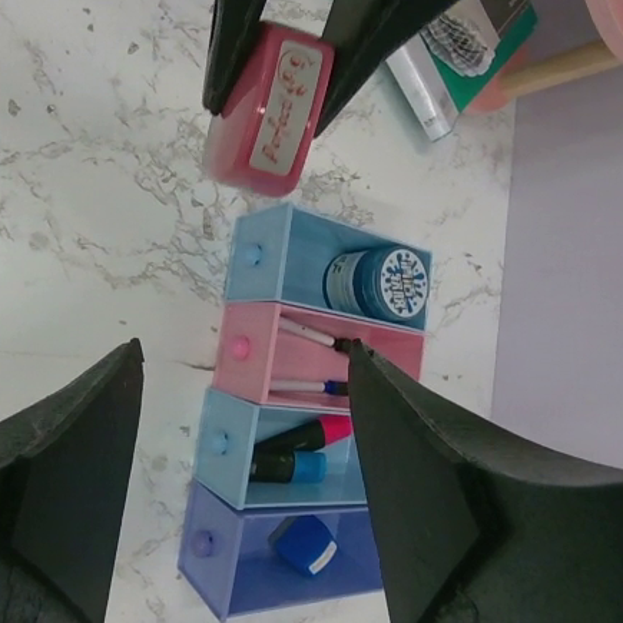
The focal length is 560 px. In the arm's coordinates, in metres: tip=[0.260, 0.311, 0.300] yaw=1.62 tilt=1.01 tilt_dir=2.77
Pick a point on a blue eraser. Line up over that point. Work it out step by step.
Blue eraser: pixel (302, 540)
Spot straight below the gripper: (23, 320)
Offset right in the image ~ 0.214 m
Offset up in the image ~ -0.190 m
Image right, in the arm's axes = (cos(yaw), sin(yaw)) = (cos(1.62), sin(1.62)) = (-0.049, 0.999)
Image up, in the arm's axes = (-sin(yaw), cos(yaw)) = (-0.999, -0.049)
Move = offset right * image right + offset up * image up = 0.214 * (-0.049, 0.999) + (-0.190) * (-0.999, -0.049) = (0.179, 0.223) m
Goal = tip + move = (0.260, 0.311) + (0.179, 0.223) = (0.439, 0.534) m
Distance to move = sqrt(0.179**2 + 0.223**2) = 0.286 m
Already lined up (within 0.02 m)? 0.286 >= 0.02, so no
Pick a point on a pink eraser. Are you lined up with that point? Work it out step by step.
Pink eraser: pixel (258, 142)
Spot straight below the gripper: (23, 320)
Offset right in the image ~ -0.008 m, after correcting for the viewing angle (in raw pixels, the point is right of the landing spot)
Offset up in the image ~ 0.052 m
Image right, in the arm's axes = (cos(yaw), sin(yaw)) = (cos(1.62), sin(1.62)) = (-0.049, 0.999)
Image up, in the arm's axes = (-sin(yaw), cos(yaw)) = (-0.999, -0.049)
Move = offset right * image right + offset up * image up = -0.008 * (-0.049, 0.999) + 0.052 * (-0.999, -0.049) = (-0.052, -0.011) m
Goal = tip + move = (0.260, 0.311) + (-0.052, -0.011) = (0.208, 0.300) m
Distance to move = sqrt((-0.052)**2 + (-0.011)**2) = 0.053 m
Lined up (within 0.02 m)? 0.053 >= 0.02, so no
